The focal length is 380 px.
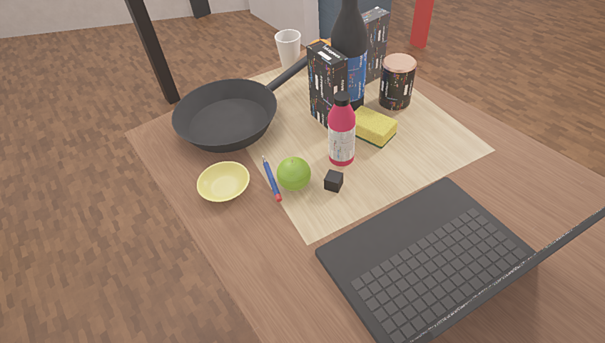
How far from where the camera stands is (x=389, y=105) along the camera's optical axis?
0.867 meters

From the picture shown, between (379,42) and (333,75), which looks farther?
(379,42)

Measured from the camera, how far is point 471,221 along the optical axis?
2.131 feet

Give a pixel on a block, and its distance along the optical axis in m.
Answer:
(333,181), 0.710 m

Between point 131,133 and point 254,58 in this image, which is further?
point 254,58

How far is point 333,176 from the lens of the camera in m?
0.719

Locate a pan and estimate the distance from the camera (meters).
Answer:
(229,111), 0.915 meters

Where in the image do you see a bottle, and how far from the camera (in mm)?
[342,130], 701 mm

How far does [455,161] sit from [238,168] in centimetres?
43.9

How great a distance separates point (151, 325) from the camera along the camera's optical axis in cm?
138.9

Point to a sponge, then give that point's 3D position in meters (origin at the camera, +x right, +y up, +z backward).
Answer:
[374,127], at (0.150, 0.092, -0.790)

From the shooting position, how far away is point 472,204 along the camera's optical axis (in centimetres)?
67.3

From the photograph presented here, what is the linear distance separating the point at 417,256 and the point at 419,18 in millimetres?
2181

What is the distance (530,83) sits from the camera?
2.186 meters

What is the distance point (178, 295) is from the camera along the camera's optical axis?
1461 mm

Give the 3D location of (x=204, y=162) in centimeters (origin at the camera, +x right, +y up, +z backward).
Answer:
(-21.0, 1.9, -81.0)

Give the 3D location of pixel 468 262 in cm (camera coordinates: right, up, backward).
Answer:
(26.3, -14.4, -59.9)

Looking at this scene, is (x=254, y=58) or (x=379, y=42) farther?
(x=254, y=58)

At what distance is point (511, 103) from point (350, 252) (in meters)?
1.875

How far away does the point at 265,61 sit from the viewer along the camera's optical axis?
254.7 centimetres

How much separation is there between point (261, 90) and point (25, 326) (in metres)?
1.323
